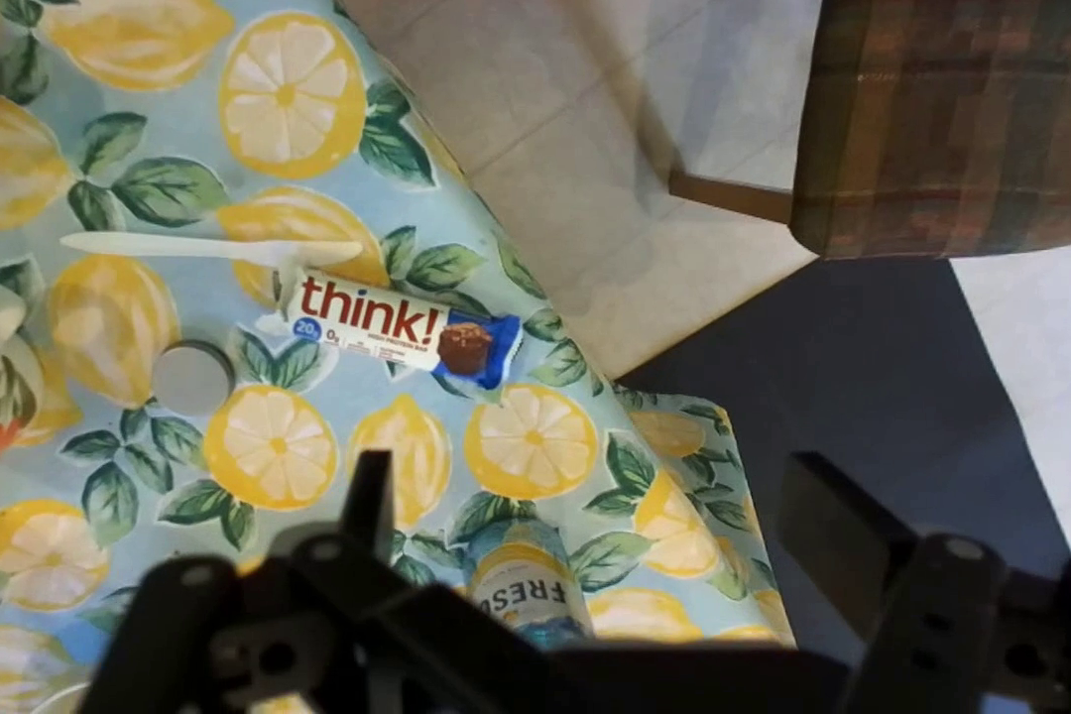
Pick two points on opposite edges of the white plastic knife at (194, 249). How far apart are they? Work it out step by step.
Physical span ~ 15.1 cm
Endpoints: (61, 243), (353, 257)
Span in pixels = sqrt((353 - 61)**2 + (257 - 243)**2) = 292 px
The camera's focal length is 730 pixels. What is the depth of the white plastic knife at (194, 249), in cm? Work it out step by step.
Depth = focal length * physical span / span in pixels = 730 * 15.1 / 292 = 37.8 cm
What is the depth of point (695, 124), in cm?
110.5
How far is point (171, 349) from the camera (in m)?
0.395
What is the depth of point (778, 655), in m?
0.081
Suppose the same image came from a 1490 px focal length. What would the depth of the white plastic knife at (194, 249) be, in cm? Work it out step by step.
Depth = focal length * physical span / span in pixels = 1490 * 15.1 / 292 = 77.1 cm
